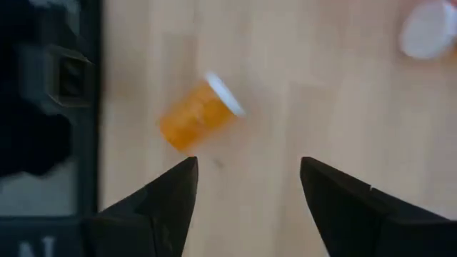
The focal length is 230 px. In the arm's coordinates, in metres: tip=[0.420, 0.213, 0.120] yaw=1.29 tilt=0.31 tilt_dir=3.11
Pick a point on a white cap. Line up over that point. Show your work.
White cap: at (429, 31)
Where the gripper would land: (247, 139)
Error right in the image ≈ 0.145 m
Error up in the image ≈ 0.092 m
Image right, in the arm's axes = (cos(yaw), sin(yaw)) = (cos(1.29), sin(1.29)) = (0.277, 0.961)
Image up, in the arm's axes = (-sin(yaw), cos(yaw)) = (-0.961, 0.277)
Move = error right × image right + error up × image up = 0.145 × (0.277, 0.961) + 0.092 × (-0.961, 0.277) = (-0.048, 0.165) m
Target = tip + move = (0.420, 0.213) + (-0.048, 0.165) = (0.372, 0.378) m
Distance to move = √((-0.048)² + 0.165²) = 0.172 m
Lined up already (within 0.02 m)? 0.172 ≥ 0.02, so no
